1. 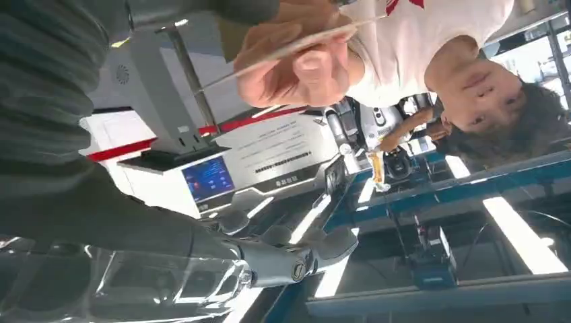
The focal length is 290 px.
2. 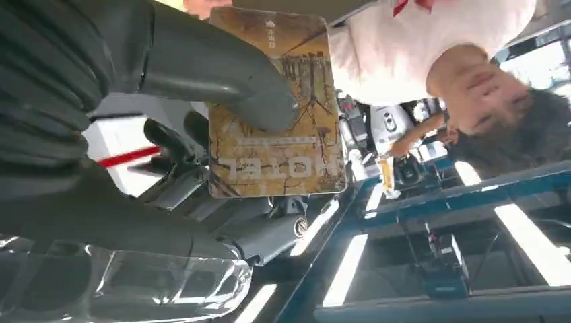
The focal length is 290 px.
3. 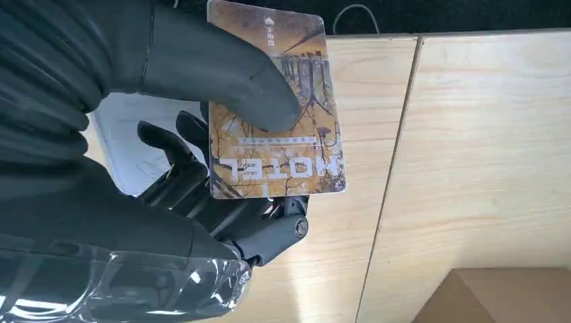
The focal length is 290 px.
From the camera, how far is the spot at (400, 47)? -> 0.19 m
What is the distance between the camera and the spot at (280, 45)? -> 0.13 m
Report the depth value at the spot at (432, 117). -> 0.22 m
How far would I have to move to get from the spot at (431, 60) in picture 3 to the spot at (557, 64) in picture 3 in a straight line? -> 0.11 m
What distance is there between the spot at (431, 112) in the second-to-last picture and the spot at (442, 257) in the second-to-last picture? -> 0.90 m
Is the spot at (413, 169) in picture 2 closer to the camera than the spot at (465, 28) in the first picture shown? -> Nope
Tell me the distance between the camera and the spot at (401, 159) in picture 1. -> 1.95 m
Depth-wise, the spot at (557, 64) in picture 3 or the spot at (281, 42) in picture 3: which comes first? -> The spot at (281, 42) in picture 3
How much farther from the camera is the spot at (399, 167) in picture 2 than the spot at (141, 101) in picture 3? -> 1.77 m
